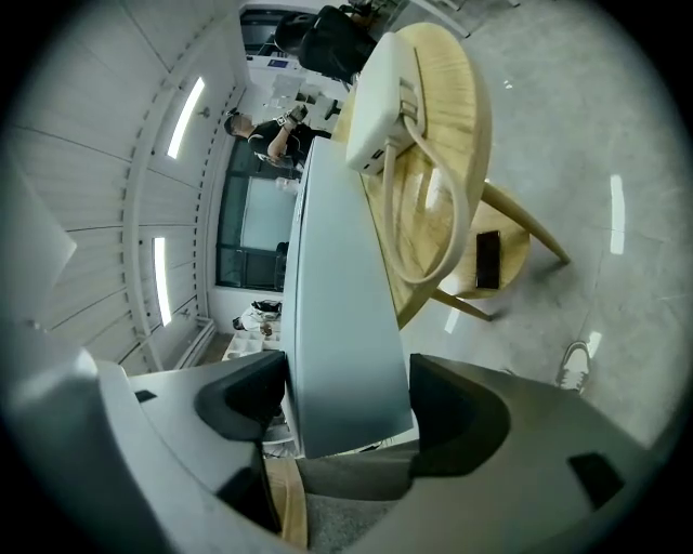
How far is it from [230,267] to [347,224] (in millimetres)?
4454

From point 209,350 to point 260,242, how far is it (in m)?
2.76

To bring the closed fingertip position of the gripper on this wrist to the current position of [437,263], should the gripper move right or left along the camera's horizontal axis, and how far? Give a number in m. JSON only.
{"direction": "right", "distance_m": 0.053}

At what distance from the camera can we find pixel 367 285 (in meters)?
0.09

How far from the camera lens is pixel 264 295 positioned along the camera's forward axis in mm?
3712

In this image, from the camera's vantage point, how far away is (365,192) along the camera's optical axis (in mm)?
128

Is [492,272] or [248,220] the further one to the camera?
[248,220]

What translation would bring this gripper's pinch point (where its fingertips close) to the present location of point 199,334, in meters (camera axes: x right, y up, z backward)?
(-3.020, -1.190, -2.529)

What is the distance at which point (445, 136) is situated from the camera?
0.06 metres

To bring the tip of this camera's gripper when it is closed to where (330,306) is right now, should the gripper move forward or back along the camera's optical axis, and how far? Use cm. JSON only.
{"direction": "back", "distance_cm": 2.4}

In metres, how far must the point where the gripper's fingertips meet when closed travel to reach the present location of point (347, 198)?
0.11

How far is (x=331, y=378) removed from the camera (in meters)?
0.06

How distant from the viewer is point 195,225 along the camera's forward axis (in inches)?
106.31

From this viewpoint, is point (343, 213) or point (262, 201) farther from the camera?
point (262, 201)

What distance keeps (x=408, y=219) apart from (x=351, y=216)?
0.04m

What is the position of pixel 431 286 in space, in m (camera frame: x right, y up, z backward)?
(0.046, -0.006, -0.081)

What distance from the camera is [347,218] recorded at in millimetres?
109

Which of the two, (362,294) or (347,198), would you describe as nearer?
(362,294)

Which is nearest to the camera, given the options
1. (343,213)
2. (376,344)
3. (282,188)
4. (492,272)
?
(376,344)

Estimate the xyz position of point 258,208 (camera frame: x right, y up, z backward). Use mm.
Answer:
(-2035, 1575, -3424)

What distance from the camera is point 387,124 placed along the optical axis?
7.1cm

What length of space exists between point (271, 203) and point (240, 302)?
2.47 meters

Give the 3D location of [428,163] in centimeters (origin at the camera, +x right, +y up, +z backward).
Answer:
(4.7, 6.4, -7.7)

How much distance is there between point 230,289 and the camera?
349.2cm

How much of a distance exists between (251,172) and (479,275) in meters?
4.49

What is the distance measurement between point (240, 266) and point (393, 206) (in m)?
4.36

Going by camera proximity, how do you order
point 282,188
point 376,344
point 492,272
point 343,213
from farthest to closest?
point 282,188
point 492,272
point 343,213
point 376,344
